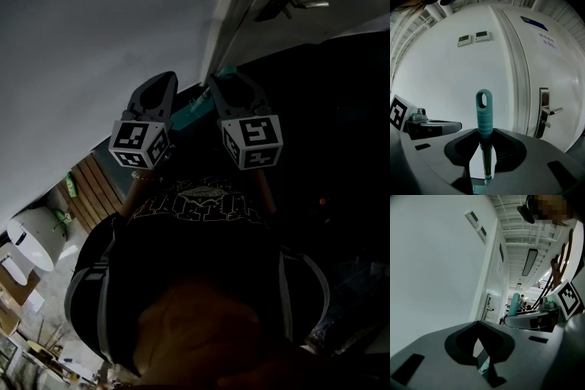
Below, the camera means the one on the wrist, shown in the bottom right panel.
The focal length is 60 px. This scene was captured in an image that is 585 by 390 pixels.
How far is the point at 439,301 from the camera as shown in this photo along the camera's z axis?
0.14 metres

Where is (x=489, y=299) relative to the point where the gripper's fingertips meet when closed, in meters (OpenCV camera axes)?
(0.031, 0.015, 0.420)

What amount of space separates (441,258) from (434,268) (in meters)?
0.04

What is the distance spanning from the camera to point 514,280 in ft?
11.93

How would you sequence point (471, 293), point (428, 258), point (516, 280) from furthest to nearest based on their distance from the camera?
1. point (516, 280)
2. point (471, 293)
3. point (428, 258)

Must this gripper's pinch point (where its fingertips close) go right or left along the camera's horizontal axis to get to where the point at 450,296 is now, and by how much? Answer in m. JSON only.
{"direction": "left", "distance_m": 0.121}

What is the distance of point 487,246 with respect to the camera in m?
0.36

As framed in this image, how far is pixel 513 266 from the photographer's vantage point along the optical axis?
2214 mm

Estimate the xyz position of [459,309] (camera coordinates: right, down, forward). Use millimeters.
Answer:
(-124, 76, 229)

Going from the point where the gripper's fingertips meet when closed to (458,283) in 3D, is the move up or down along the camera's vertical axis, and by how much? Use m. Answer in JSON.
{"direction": "up", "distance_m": 0.091}

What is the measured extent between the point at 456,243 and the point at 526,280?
3.73 m

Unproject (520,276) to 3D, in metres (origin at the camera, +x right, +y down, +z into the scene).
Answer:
(1.731, -0.839, 2.861)

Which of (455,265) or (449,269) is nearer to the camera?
(449,269)

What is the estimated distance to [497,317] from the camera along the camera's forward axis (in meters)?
1.33

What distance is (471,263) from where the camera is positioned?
24.8 centimetres

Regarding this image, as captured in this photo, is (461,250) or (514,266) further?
(514,266)

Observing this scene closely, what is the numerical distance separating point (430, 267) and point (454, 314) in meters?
0.20

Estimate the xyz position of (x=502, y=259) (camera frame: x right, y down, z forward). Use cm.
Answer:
(25.0, -51.6, 84.1)

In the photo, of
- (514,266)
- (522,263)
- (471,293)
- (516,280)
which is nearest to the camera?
(471,293)

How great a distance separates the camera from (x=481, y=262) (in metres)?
0.33

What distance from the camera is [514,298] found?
0.491ft

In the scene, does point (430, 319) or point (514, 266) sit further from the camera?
point (514, 266)

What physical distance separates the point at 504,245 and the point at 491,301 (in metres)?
1.10

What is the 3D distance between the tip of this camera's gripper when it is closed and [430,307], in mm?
153

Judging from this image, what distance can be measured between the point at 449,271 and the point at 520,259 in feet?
7.42

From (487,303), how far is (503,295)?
4.290 ft

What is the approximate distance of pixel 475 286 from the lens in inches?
12.48
